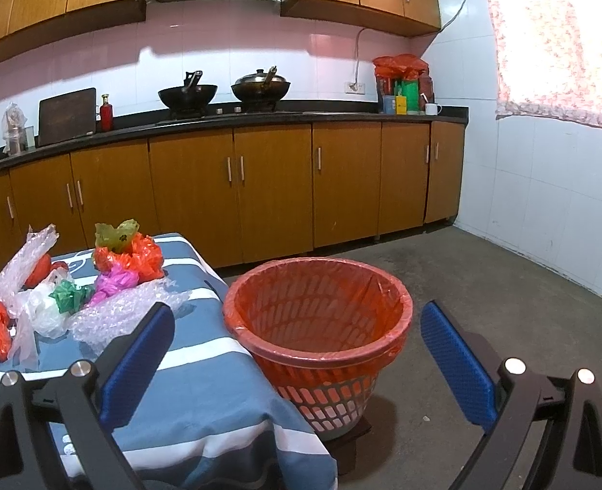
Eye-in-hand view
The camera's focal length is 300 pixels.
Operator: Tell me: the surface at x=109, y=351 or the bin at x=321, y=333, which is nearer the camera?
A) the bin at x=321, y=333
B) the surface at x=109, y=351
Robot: B)
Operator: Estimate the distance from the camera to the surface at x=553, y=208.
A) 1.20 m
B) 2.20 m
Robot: A)
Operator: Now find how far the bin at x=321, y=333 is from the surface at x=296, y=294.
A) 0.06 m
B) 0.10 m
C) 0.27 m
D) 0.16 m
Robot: B)
